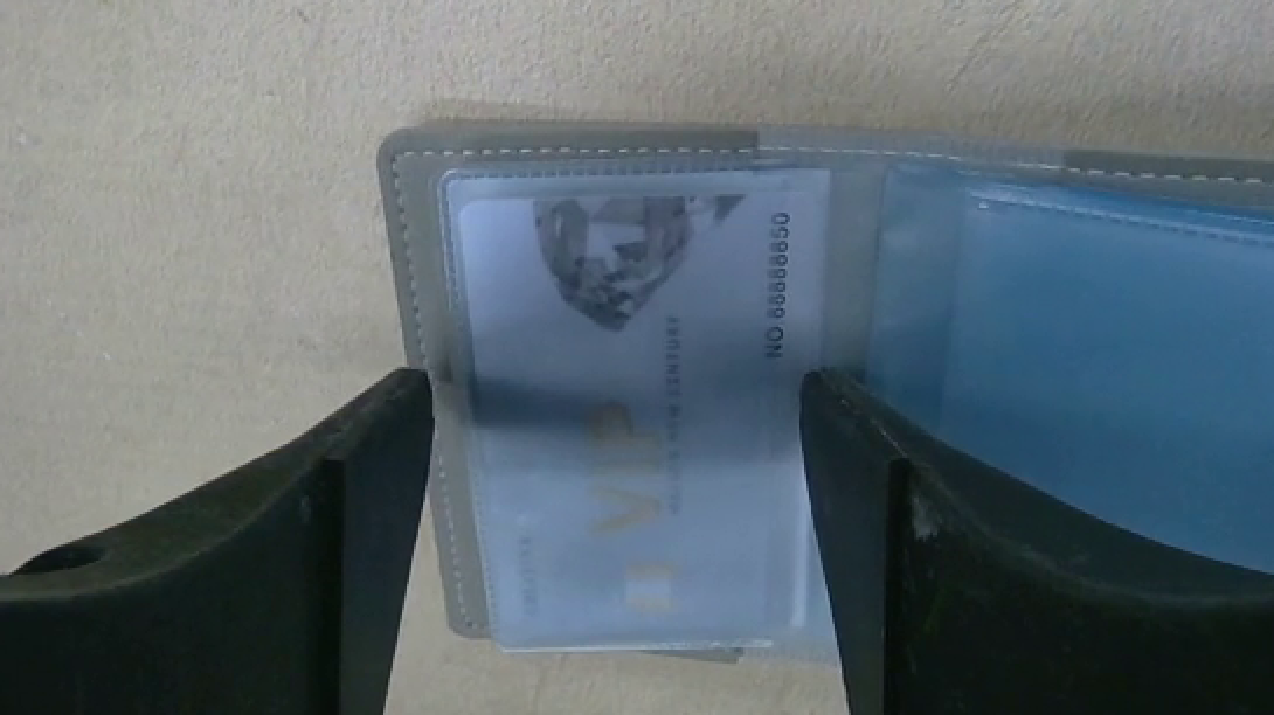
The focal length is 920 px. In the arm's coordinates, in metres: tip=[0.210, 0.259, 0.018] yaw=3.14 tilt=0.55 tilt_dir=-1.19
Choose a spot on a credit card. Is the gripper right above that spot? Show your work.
Credit card: pixel (641, 309)
Going straight down, the gripper lands at: (618, 386)
Gap right in the picture ≈ 0.004 m
Gap up in the picture ≈ 0.014 m
Picture right, in the arm's axes = (cos(yaw), sin(yaw)) = (cos(3.14), sin(3.14)) = (-1.000, 0.002)
Picture up, in the arm's axes = (-sin(yaw), cos(yaw)) = (-0.002, -1.000)
Move = gap right × picture right + gap up × picture up = 0.004 × (-1.000, 0.002) + 0.014 × (-0.002, -1.000) = (-0.004, -0.014) m
Goal = tip + move = (0.210, 0.259) + (-0.004, -0.014) = (0.206, 0.245) m
Length of the move = √((-0.004)² + (-0.014)²) = 0.015 m
Lined up (within 0.02 m)? 0.015 < 0.02, so yes
